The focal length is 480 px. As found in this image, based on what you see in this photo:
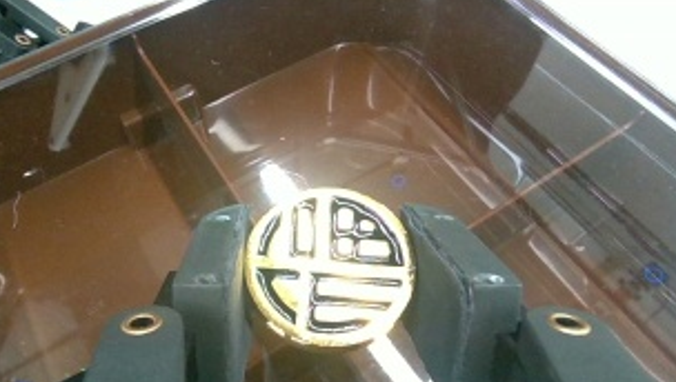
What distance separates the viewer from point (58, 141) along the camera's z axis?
182 mm

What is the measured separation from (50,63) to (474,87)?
0.550 ft

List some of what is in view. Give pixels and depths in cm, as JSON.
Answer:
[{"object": "round token", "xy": [327, 272], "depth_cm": 9.2}, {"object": "thin divider", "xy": [183, 129], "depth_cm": 16.9}]

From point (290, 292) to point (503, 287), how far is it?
1.46 inches

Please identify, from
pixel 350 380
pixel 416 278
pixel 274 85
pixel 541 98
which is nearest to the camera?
pixel 416 278

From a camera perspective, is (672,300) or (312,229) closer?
(312,229)

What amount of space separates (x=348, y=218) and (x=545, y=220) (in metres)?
0.13

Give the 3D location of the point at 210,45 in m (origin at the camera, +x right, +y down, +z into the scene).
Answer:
(-0.052, -0.059, 0.194)

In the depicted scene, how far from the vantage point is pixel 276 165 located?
0.679ft

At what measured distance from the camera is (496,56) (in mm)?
201

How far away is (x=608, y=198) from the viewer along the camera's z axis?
0.19 m

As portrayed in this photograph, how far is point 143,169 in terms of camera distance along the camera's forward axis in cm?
19.7

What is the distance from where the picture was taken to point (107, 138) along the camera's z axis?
0.20 m

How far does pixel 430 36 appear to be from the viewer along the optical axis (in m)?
0.22

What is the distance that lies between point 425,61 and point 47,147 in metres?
0.17

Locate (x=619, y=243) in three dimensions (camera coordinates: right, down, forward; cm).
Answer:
(10.3, 2.0, 18.9)

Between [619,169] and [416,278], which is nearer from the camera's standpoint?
[416,278]

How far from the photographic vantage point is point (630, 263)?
7.40 inches
